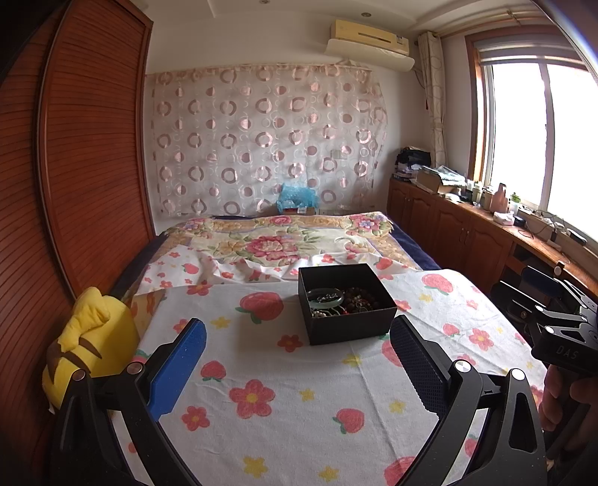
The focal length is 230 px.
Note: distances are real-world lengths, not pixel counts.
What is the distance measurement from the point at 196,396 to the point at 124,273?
868 millimetres

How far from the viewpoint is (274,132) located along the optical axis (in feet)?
6.109

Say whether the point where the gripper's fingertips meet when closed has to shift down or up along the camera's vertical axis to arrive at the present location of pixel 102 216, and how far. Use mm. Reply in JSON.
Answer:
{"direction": "up", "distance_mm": 194}

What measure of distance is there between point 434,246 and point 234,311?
69.26 inches

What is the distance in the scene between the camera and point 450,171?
1.567m

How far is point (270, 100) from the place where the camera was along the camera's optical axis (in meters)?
1.707

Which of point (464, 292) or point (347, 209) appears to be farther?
point (347, 209)

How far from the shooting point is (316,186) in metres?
2.161

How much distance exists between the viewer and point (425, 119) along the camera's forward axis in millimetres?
1853

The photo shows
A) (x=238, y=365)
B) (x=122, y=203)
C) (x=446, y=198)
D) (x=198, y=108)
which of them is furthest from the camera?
(x=198, y=108)

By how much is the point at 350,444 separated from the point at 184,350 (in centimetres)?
21.6

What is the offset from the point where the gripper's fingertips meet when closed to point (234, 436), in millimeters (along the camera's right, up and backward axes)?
(-69, -164, -54)

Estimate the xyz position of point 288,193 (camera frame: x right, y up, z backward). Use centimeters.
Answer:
(-9.8, 58.1, -213.1)

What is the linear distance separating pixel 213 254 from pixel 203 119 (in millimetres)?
1409

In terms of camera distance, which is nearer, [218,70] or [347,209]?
[218,70]

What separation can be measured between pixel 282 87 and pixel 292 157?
27.13 inches

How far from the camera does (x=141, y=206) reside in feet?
3.400

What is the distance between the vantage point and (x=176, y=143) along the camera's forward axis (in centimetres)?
172.7

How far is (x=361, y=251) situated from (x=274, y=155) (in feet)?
4.290

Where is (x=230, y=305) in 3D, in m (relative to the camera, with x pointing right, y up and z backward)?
(-0.119, -0.090, -0.383)

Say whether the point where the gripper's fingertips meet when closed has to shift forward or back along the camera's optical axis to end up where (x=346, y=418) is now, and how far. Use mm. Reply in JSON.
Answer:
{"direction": "forward", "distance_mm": 79}

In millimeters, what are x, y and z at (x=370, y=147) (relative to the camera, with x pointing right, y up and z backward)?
(702, 1044, -1999)

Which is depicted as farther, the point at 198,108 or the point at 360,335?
the point at 198,108

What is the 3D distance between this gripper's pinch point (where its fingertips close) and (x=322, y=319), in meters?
0.167

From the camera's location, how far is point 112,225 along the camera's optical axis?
770mm

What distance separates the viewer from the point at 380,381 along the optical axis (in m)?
0.252

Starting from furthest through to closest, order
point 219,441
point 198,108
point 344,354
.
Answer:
point 198,108 → point 344,354 → point 219,441
